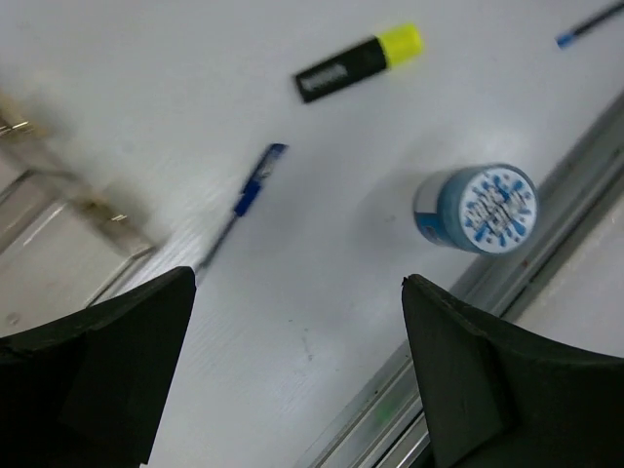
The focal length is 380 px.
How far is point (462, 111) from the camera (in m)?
0.326
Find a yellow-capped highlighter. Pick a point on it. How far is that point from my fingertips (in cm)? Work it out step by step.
Where the fingertips would meet: pixel (296, 280), depth: about 14.9 cm
Yellow-capped highlighter: pixel (395, 46), depth: about 29.7 cm
Forward = object depth - fingertip depth = 29.7 - 14.9 = 14.8 cm
Right of the fingertips: about 7.1 cm
Down from the fingertips: about -16.6 cm
Distance = sqrt(forward^2 + right^2 + down^2) = sqrt(14.8^2 + 7.1^2 + (-16.6)^2) = 23.3 cm
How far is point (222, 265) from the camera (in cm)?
30.3
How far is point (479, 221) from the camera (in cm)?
26.0
